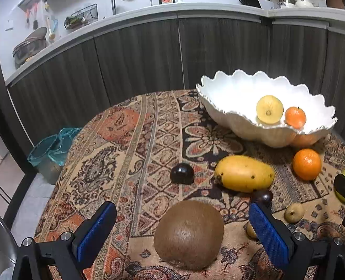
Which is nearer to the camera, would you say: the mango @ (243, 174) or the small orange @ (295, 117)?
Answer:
mango
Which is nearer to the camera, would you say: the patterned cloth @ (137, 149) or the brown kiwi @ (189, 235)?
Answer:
brown kiwi
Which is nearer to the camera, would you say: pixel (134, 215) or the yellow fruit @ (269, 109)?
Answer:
pixel (134, 215)
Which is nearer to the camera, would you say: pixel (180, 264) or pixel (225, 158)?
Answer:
pixel (180, 264)
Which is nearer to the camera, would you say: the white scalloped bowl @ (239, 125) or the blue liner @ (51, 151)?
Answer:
white scalloped bowl
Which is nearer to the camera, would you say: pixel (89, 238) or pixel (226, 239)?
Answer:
pixel (89, 238)
